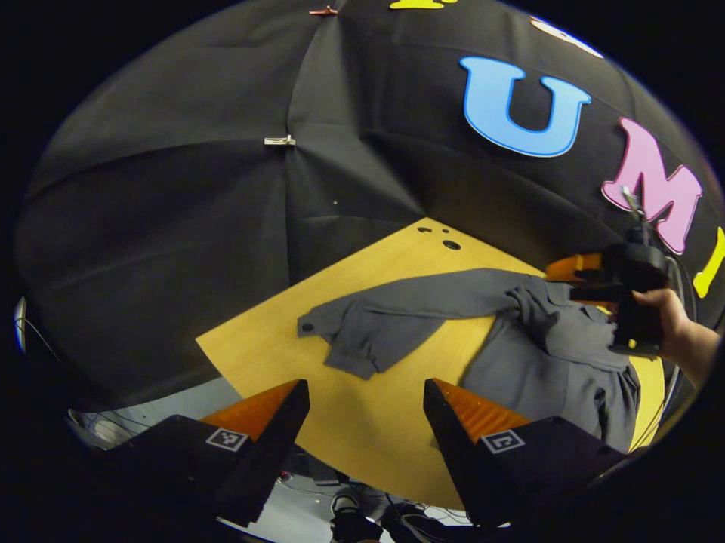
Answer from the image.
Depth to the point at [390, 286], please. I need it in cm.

43.0 cm.

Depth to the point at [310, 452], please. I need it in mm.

178 mm.

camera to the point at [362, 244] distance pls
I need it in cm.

86.8 cm.

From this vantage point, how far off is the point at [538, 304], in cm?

39.9 cm.

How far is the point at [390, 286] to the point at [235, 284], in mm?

523 mm.

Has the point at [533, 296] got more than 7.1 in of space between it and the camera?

Yes.

